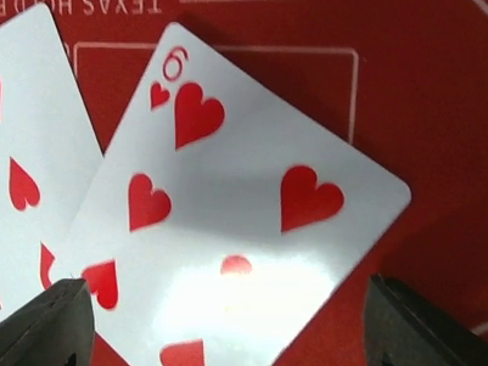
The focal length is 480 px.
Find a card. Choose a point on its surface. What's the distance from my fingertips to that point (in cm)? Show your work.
Where the fingertips would meet: at (228, 306), depth ≈ 9.5 cm
Card: at (229, 213), depth ≈ 10.7 cm
Ahead = object depth - fingertip depth = 10.7 - 9.5 = 1.2 cm
Right of the fingertips ≈ 0.0 cm
Down from the fingertips ≈ -1.7 cm
Distance = √(ahead² + right² + down²) = √(1.2² + 0.0² + (-1.7)²) = 2.1 cm
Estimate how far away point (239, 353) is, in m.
0.112
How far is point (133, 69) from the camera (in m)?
0.115
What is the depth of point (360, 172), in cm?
9.2
